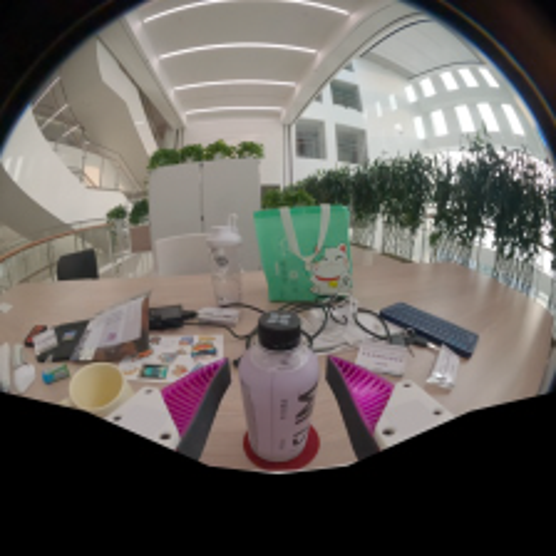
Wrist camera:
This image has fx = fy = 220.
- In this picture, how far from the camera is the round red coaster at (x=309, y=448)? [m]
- About 0.187 m.
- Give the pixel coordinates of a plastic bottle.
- (x=279, y=398)
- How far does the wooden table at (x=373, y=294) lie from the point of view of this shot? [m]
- About 0.672 m.
